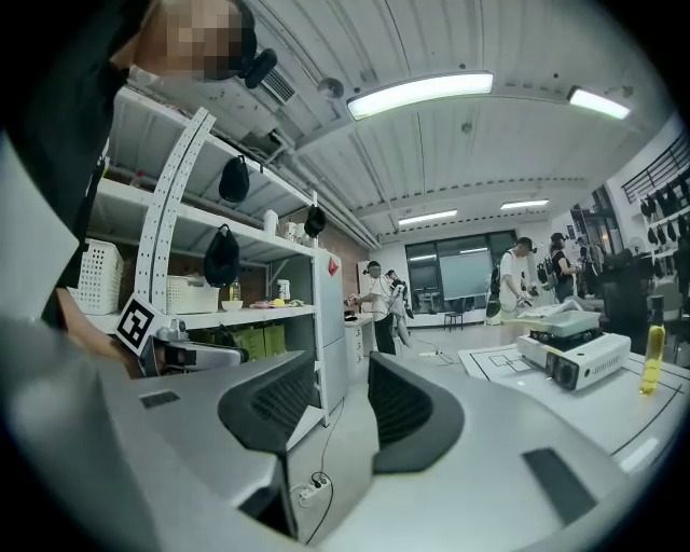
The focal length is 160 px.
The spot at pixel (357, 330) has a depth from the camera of 2.13 meters.
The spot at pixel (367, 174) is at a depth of 2.32 meters.
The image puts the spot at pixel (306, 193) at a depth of 2.05 meters.
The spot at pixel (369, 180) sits 2.48 meters from the camera.
